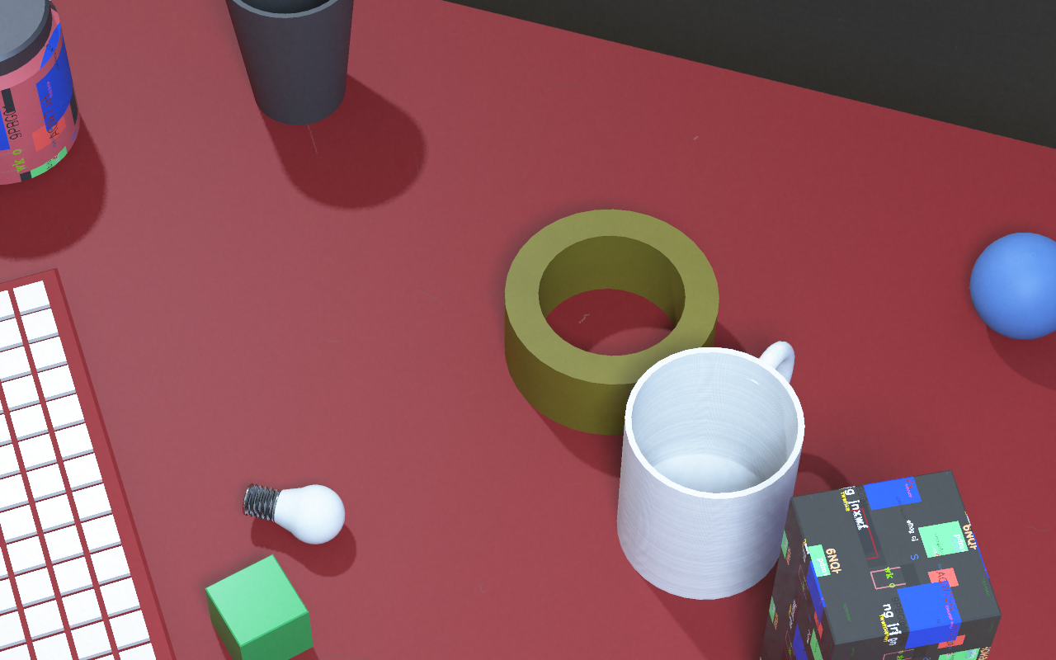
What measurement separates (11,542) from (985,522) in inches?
19.33

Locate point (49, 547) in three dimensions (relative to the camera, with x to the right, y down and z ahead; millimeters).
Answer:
(-237, 108, 1257)

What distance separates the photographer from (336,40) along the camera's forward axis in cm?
137.9

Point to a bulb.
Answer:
[298, 511]

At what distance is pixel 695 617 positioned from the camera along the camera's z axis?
125.8cm

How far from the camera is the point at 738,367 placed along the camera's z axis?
123.5 cm

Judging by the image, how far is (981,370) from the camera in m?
1.343

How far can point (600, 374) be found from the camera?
1.282 metres

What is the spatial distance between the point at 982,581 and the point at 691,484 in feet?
0.925

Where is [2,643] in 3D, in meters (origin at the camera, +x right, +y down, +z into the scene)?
(-0.254, 0.152, 1.226)

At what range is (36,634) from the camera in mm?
1229

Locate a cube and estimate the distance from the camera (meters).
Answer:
(260, 614), 1.215 meters

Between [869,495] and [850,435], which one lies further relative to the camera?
[850,435]

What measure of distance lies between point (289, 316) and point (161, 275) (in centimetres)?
7.6

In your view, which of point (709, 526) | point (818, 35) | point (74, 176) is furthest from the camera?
point (818, 35)

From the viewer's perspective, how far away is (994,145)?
143.0cm

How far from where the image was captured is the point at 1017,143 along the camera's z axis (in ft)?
4.693

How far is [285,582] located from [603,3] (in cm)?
76.8
